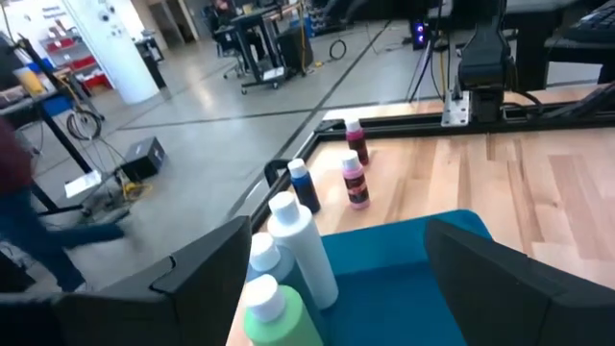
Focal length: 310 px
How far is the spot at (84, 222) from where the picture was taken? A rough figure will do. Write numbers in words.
two hundred sixty-eight centimetres

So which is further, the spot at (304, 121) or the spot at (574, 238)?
the spot at (304, 121)

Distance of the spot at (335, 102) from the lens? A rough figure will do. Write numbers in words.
three hundred thirty-nine centimetres

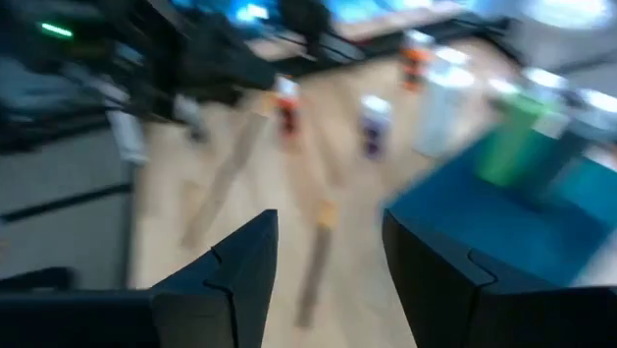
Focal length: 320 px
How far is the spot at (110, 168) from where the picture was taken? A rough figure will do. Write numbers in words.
fifty-seven centimetres

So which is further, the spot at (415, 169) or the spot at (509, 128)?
the spot at (415, 169)

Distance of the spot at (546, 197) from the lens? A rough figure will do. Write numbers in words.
forty centimetres

